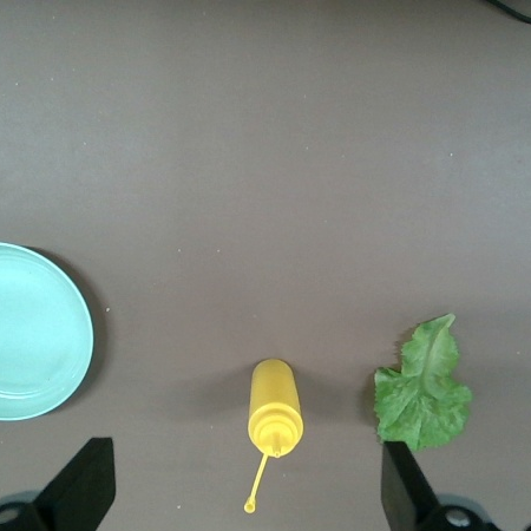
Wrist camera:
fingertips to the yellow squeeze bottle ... 237 mm
